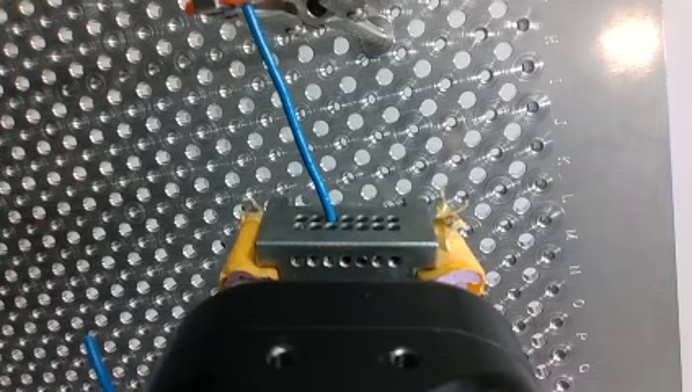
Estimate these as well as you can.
How far apart are the point at (x=214, y=236) and the point at (x=687, y=289) in real space, point to point?
Answer:
26.8 centimeters.
Let me check the distance from the point at (x=119, y=51) to the point at (x=594, y=185).
Answer:
27.5 centimeters.
Is the point at (x=170, y=280) in front of the point at (x=410, y=64), as seen from the camera?
Answer:
No.
Checking: how far is the point at (x=119, y=51) from my camera right now?
Answer:
28.7 centimeters.
Please tell me the depth of the point at (x=214, y=236) as seen from the camera.
Answer:
30.5 centimeters.
camera to the point at (x=278, y=170) distance pls
Answer:
28.6 centimeters.
i need the depth for the point at (x=594, y=185)
Answer:
25.4 centimeters.
